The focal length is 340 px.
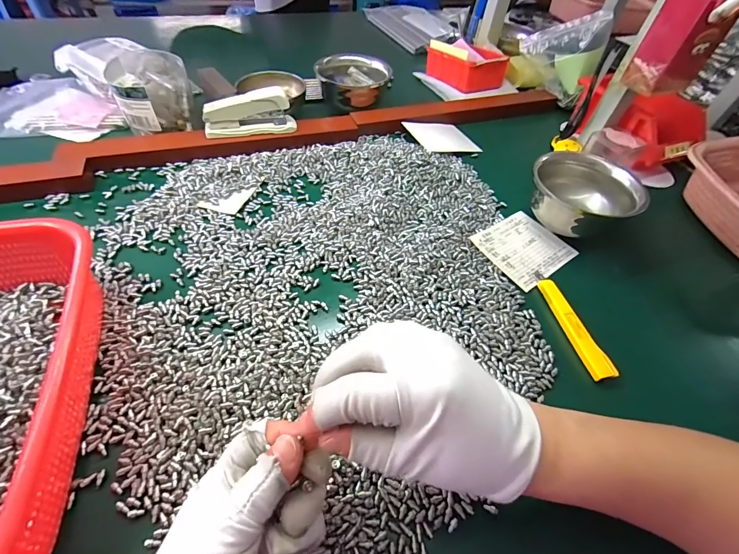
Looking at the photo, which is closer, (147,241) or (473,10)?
(147,241)

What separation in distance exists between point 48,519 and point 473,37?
2.949ft

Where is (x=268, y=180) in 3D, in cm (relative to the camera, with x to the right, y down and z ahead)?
(-13.6, -13.0, 46.5)

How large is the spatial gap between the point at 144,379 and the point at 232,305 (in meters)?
0.094

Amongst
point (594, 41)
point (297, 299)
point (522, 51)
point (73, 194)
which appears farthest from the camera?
point (522, 51)

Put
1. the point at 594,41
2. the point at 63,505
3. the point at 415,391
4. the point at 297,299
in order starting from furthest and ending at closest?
the point at 594,41
the point at 297,299
the point at 63,505
the point at 415,391

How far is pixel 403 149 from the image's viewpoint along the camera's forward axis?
502mm

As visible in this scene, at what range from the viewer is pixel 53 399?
8.17 inches

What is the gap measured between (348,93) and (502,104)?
0.316 m

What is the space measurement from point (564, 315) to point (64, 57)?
0.774 metres

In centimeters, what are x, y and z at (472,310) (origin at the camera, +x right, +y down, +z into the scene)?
(10.6, 3.4, 35.3)

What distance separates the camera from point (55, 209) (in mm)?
412

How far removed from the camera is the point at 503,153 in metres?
0.737

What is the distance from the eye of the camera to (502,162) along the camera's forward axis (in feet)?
2.435

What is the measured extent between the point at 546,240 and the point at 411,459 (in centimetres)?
35.2

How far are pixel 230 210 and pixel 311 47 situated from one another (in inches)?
41.05

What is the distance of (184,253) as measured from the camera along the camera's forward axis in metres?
0.378

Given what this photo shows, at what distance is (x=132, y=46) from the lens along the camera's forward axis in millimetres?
581

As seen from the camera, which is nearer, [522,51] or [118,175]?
[118,175]

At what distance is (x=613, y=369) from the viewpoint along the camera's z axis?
1.032ft

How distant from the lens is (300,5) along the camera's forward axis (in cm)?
111.5

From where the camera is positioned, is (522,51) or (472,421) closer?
(472,421)

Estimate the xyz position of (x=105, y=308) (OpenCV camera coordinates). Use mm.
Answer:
(-250, 30, 325)
